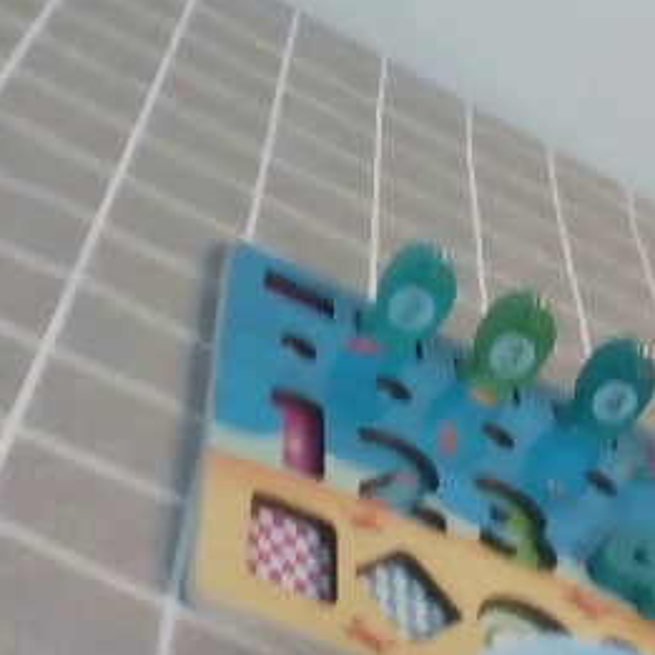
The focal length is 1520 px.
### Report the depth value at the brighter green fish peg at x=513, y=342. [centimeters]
49.4

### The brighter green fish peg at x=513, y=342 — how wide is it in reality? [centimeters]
2.5

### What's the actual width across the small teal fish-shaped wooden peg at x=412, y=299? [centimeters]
2.3

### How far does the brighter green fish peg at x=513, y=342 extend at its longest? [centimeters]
3.9

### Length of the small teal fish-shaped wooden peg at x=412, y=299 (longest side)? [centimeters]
3.8

